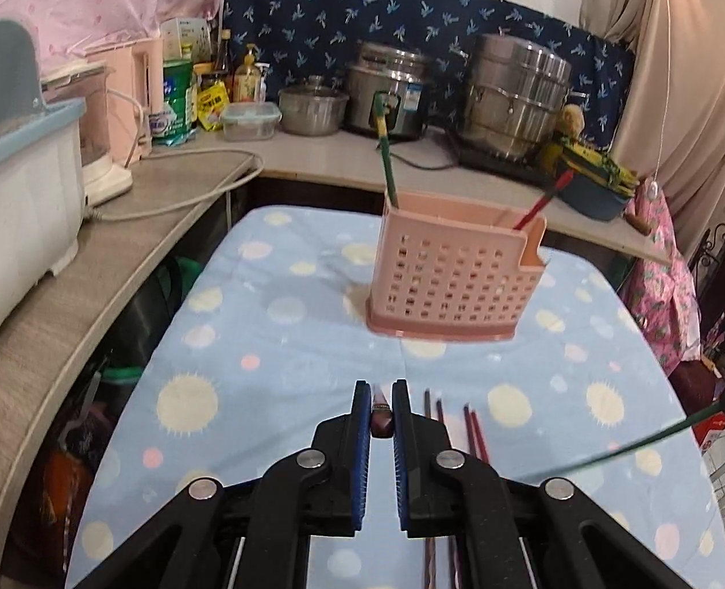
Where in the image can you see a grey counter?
[63,282]

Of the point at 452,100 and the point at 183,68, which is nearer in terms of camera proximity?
the point at 183,68

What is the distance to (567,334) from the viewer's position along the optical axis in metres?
0.428

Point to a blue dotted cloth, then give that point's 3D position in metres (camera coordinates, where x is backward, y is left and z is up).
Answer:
[276, 363], at (-0.340, 0.086, -0.068)

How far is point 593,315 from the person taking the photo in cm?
47.0

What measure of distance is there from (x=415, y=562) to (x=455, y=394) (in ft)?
0.569

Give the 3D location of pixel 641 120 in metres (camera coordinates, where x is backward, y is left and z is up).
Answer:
(-0.815, -0.946, 0.604)

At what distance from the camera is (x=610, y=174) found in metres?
0.642

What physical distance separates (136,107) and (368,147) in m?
0.552

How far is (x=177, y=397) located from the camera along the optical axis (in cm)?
28.9

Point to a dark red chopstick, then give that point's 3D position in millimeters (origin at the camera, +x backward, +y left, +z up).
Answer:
(381, 423), at (-110, -6, -42)

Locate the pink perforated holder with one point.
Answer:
[452, 284]

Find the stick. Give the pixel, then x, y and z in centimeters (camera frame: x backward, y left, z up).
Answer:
(626, 451), at (-28.3, -29.2, -17.6)

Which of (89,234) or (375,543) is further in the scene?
(89,234)

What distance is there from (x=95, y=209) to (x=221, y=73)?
0.668 meters

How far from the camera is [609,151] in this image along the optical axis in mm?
930

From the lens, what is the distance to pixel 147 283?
51.4 cm

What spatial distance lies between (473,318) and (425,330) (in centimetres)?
5.6

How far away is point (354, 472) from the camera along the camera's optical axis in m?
0.072

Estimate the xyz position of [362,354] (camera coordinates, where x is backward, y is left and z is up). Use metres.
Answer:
(-0.363, 0.000, -0.062)

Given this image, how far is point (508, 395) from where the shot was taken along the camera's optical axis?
34.1 centimetres

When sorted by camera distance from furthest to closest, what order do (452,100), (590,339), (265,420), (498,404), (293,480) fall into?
(452,100)
(590,339)
(498,404)
(265,420)
(293,480)
